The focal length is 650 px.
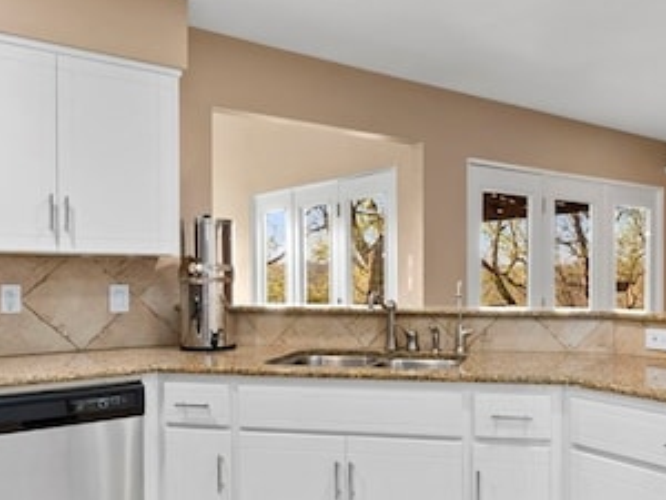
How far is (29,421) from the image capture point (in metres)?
2.39

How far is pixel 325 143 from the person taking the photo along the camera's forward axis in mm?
5652

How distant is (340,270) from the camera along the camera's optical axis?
5.42 metres

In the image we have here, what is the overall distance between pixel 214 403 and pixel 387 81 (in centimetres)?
239

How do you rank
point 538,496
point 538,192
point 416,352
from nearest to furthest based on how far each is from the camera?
point 538,496 → point 416,352 → point 538,192

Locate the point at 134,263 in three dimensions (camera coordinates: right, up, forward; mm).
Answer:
(-892, -63, 3224)

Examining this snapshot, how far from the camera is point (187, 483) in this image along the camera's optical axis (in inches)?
101

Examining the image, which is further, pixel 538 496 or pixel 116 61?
pixel 116 61

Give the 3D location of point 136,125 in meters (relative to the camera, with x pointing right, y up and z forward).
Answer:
(-0.80, 0.52, 2.93)

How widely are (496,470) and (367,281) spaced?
3.03 m

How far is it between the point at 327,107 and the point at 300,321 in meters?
1.32

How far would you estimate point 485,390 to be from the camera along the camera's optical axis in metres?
2.17

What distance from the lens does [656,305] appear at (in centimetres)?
573

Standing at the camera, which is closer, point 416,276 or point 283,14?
point 283,14

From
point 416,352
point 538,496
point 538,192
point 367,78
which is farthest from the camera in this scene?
point 538,192

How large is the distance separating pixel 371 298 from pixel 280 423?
32.0 inches

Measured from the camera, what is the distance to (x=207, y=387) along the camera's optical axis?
2.55 meters

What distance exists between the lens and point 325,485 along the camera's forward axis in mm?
2373

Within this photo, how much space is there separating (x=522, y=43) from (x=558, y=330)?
1664mm

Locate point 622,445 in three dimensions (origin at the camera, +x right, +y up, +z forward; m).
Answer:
(0.89, -0.60, 1.88)

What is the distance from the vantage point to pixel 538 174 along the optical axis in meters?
4.87

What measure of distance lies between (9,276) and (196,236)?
75 cm

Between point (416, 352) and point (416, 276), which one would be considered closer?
point (416, 352)
